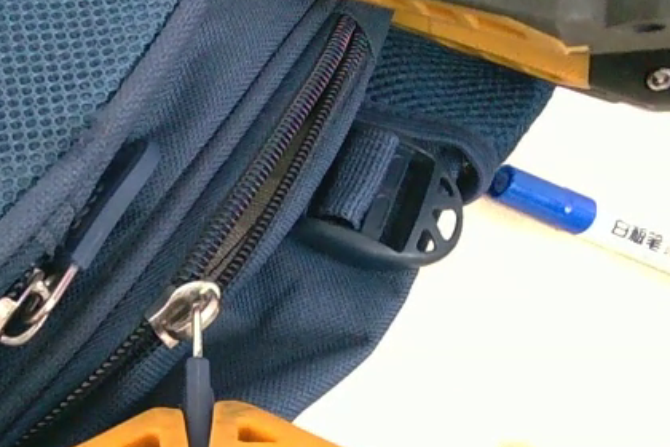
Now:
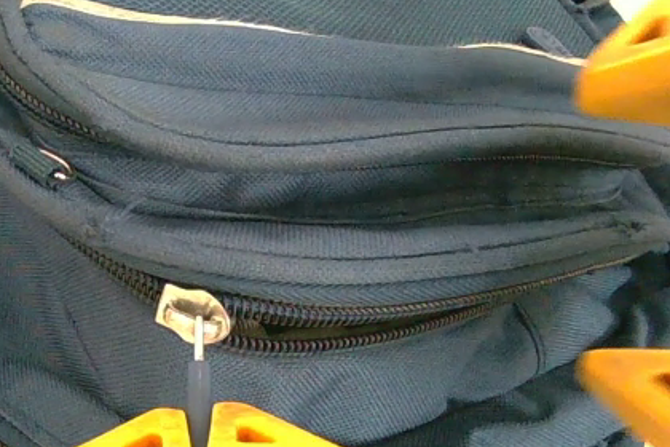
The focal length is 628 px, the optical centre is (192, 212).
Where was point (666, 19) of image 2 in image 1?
moved
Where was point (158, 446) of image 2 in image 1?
on the gripper
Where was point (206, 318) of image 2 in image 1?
moved
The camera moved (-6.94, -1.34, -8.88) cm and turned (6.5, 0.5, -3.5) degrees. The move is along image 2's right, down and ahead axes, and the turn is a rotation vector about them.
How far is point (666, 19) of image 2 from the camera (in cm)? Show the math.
Match in image 1: it moved, so can't triangulate
Estimated depth ≈ 10.5 cm
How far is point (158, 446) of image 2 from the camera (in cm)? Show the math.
Match in image 1: it moves with the camera, so can't triangulate
Estimated depth ≈ 8.1 cm
